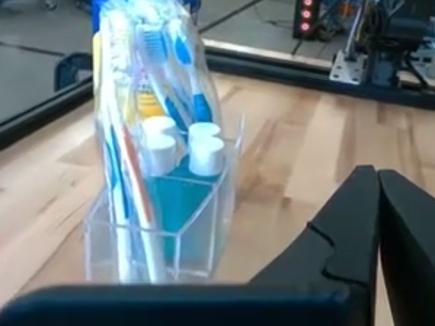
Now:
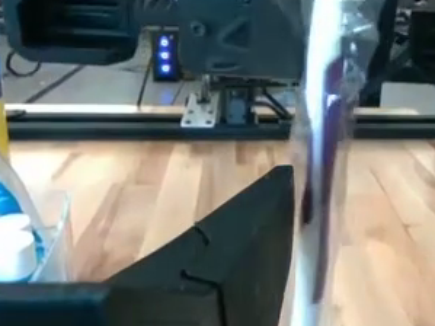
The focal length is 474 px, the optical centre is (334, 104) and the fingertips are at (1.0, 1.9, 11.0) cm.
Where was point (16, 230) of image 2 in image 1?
[210, 136]
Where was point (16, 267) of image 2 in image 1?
[209, 165]
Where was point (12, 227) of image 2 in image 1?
[207, 133]
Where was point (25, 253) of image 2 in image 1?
[216, 156]
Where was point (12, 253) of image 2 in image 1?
[207, 153]
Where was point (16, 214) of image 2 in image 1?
[209, 123]
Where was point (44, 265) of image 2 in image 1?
[227, 170]
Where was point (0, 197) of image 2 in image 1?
[200, 106]
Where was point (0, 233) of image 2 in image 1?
[201, 135]
